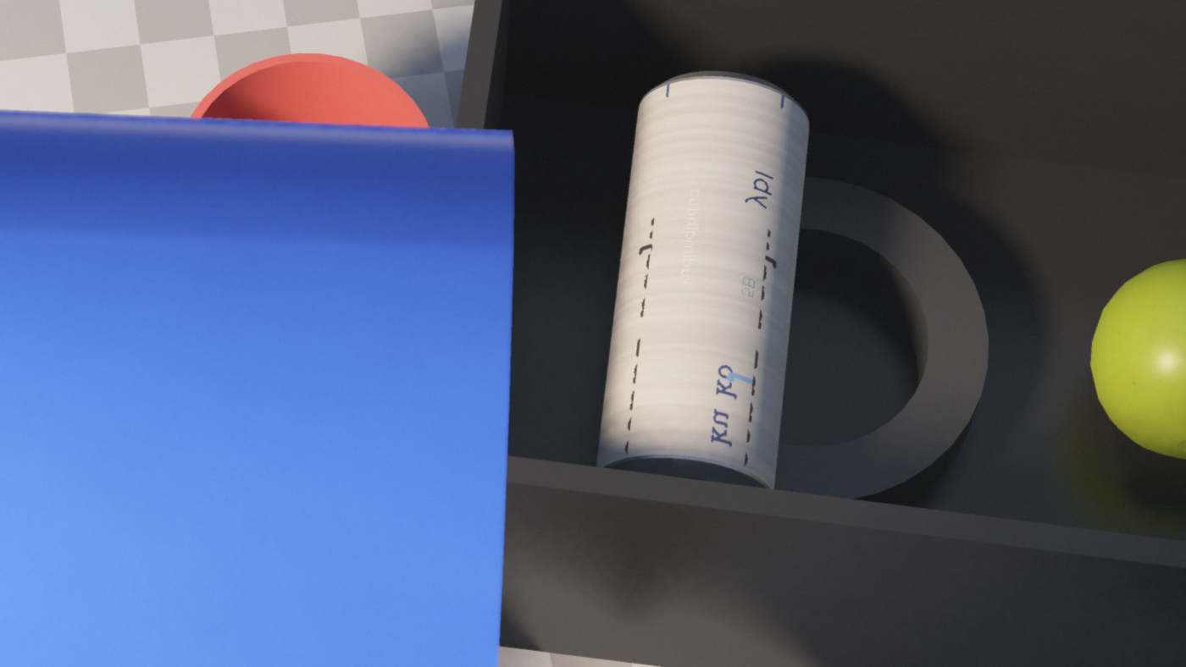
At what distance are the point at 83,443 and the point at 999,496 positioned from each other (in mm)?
689

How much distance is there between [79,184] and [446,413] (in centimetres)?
6.4

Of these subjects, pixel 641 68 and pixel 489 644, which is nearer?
pixel 489 644

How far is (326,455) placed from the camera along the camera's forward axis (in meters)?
0.507

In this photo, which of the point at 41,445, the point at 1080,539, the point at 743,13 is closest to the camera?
the point at 41,445

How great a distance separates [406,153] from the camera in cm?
53.7

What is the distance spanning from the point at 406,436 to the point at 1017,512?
2.217ft

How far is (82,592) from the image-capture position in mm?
507

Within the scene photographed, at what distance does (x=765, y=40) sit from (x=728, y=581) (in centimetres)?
19.3

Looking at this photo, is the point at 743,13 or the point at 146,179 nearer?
the point at 146,179

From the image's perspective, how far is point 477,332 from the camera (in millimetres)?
513

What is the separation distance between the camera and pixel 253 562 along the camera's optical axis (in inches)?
19.91

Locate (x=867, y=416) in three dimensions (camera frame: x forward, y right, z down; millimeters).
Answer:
(1175, 87, 26)

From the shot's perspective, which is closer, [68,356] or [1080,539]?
[68,356]

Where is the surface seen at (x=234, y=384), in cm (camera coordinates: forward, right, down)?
(50.7, -4.9, 0.7)

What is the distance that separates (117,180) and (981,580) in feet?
1.842

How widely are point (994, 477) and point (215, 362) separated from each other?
26.93 inches

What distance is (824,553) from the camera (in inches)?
41.27

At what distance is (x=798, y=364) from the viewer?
3.878ft

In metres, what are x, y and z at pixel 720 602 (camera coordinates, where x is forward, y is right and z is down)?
(1.087, 0.037, 0.078)

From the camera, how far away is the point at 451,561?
50.7cm

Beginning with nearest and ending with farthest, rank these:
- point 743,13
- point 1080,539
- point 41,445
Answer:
point 41,445
point 1080,539
point 743,13

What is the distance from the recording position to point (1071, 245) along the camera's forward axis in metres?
1.207
